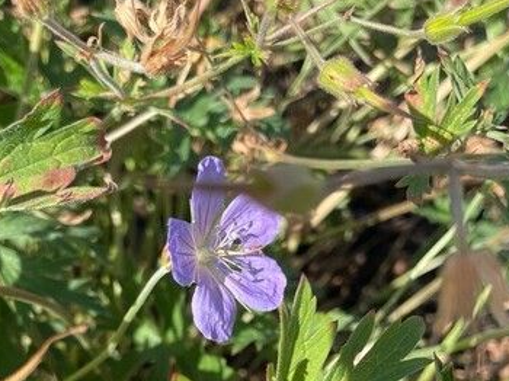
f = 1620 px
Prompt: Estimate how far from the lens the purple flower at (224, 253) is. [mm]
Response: 346 mm

